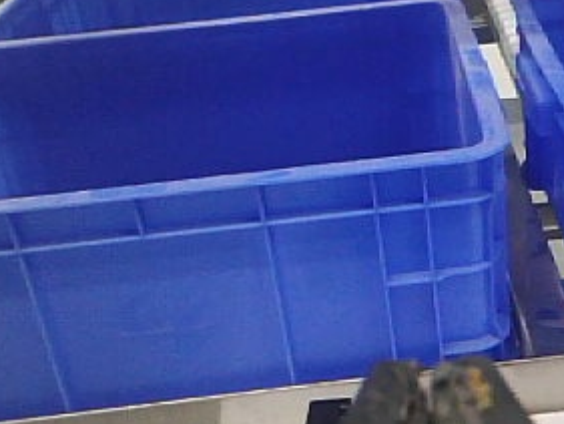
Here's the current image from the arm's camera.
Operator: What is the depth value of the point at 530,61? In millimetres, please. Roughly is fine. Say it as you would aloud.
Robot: Seven hundred eight millimetres
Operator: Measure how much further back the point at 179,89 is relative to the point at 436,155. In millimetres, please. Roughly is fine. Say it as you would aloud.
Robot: Three hundred seventeen millimetres
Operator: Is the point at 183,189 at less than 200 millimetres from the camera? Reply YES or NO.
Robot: NO
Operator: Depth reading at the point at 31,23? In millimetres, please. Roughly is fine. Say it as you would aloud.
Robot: One thousand forty-two millimetres
